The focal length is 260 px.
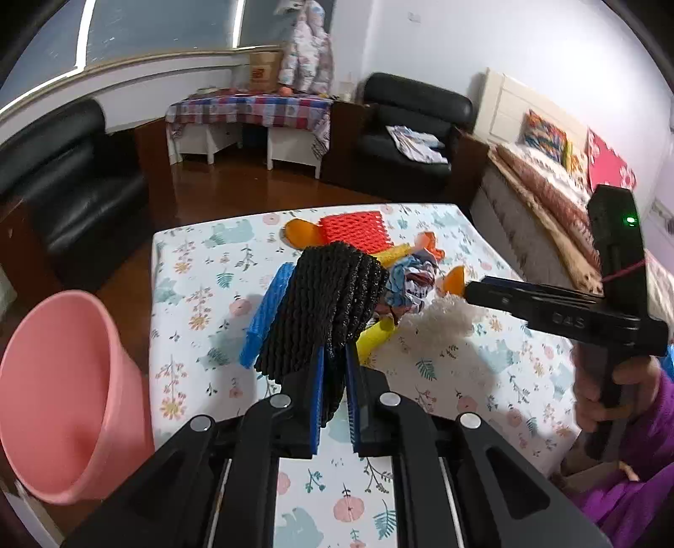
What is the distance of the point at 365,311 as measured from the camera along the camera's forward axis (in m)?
0.13

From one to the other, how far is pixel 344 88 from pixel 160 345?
1531 mm

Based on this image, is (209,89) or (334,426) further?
(209,89)

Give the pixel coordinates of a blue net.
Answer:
(266, 316)

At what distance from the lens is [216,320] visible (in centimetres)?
23.3

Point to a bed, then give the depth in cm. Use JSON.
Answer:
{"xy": [548, 202], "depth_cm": 64.8}

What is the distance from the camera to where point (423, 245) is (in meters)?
0.27

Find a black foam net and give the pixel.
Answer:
(329, 303)

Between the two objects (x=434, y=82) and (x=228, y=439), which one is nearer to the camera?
(x=228, y=439)

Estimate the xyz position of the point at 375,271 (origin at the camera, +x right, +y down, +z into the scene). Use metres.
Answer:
(0.021, -0.008, 0.134)

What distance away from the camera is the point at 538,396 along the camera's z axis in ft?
0.68

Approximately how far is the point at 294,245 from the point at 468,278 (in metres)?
0.24

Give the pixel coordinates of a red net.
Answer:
(354, 232)

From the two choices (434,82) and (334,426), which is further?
(434,82)

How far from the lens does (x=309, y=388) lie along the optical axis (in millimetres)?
87

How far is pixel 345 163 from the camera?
4.609 ft

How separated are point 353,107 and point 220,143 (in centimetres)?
114.3

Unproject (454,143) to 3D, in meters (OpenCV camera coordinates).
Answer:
(0.676, -0.814, 1.202)

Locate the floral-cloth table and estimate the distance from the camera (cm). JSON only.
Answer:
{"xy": [190, 295], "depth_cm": 24.5}

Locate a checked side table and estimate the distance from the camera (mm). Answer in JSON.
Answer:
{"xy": [253, 114], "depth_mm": 1322}

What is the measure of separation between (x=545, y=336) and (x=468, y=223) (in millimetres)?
249

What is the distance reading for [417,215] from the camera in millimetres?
415

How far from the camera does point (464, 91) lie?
4.445 ft
